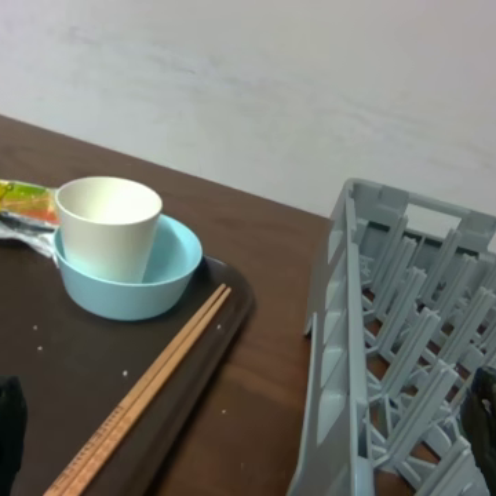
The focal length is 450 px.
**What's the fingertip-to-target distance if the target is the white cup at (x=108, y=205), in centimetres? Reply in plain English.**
About 28 cm.

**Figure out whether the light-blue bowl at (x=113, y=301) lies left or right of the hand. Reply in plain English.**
For the light-blue bowl, it's left.

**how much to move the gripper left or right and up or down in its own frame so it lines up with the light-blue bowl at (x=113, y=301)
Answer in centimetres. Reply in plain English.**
Move 9 cm left and 10 cm down.

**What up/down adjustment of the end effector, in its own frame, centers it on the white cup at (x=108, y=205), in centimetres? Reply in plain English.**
Go 5 cm down.

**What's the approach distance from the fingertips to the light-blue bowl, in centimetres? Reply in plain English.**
It's 21 cm.

